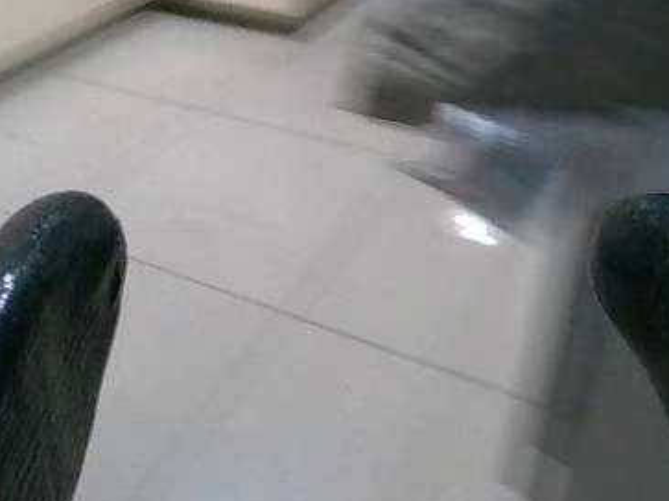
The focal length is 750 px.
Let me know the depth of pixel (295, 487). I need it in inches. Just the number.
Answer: 37.0
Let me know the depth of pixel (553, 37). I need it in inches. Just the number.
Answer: 11.8
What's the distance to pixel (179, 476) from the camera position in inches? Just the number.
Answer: 37.4
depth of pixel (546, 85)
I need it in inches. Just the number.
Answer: 12.1
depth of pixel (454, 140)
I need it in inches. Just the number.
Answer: 12.5
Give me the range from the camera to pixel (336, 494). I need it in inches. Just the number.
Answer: 36.8
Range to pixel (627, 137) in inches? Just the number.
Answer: 12.3
